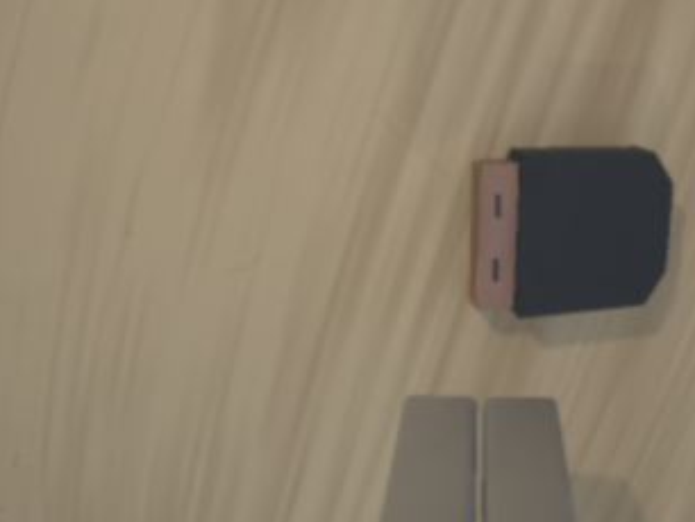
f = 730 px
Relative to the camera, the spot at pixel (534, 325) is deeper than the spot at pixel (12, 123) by 27 millimetres.
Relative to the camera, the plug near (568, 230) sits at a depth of 147 millimetres.
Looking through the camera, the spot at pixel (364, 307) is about 159 millimetres away.
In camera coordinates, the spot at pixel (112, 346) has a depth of 155 millimetres.
